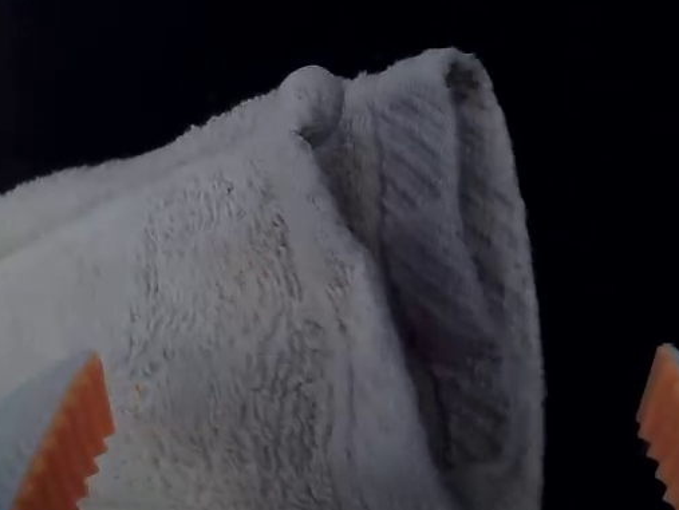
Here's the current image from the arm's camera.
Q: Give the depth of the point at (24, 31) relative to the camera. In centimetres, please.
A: 25.7 cm
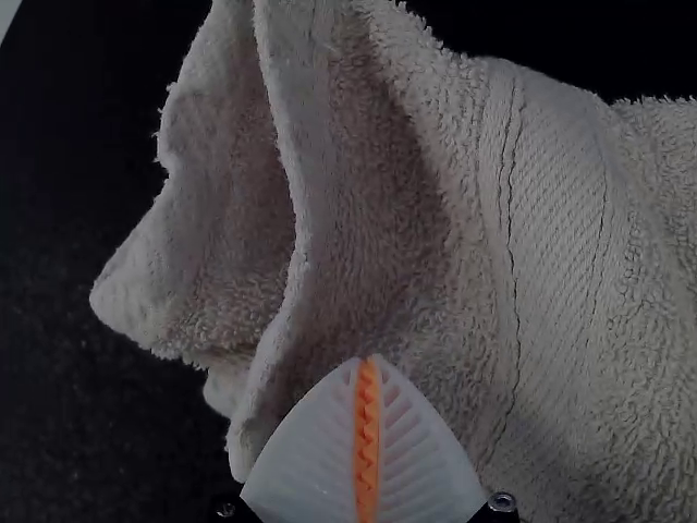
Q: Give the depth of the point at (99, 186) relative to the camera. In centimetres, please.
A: 24.2 cm
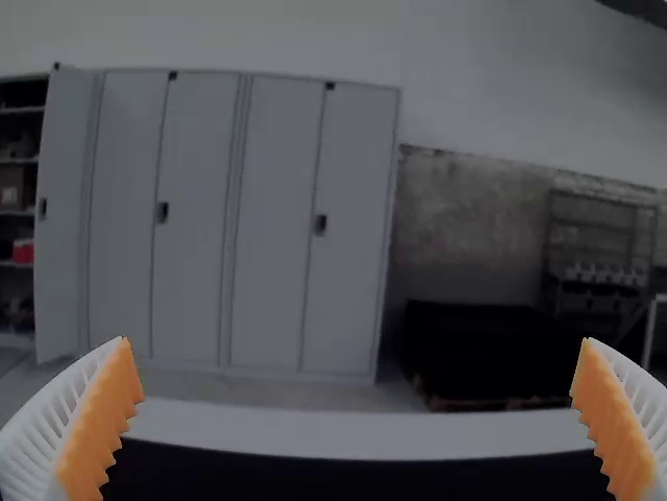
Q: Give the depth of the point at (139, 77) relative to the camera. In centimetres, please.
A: 314.2 cm
